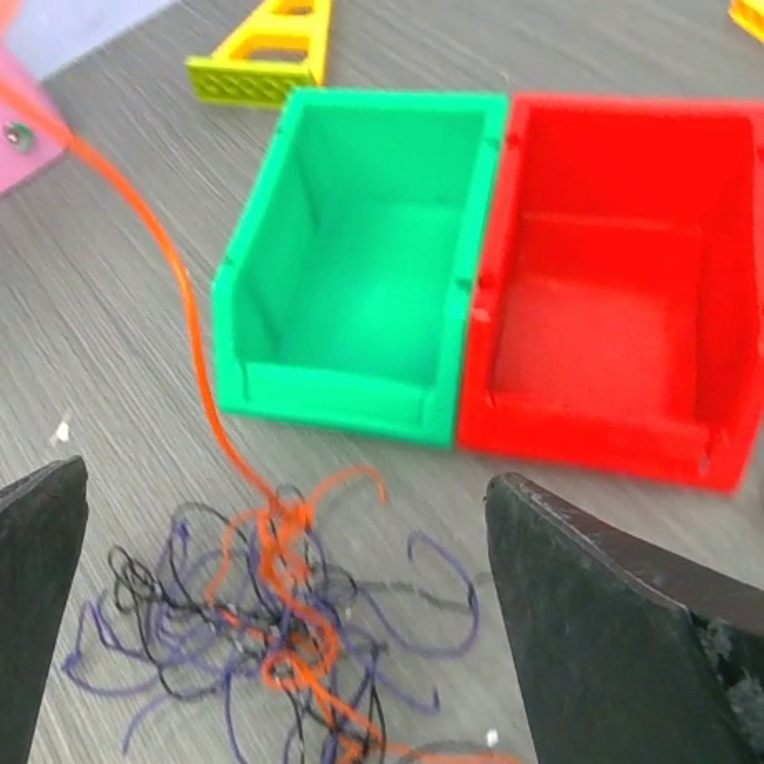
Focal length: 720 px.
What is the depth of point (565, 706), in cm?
10.6
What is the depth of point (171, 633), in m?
0.349
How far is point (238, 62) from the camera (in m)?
0.508
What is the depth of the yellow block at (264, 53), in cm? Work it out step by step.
Physical size ≈ 8.8 cm
Opposite edges: (211, 53), (326, 53)
Size in pixels = 326 - 211 = 115 px
Depth = focal length · physical size / size in pixels = 720 · 8.8 / 115 = 55.1 cm
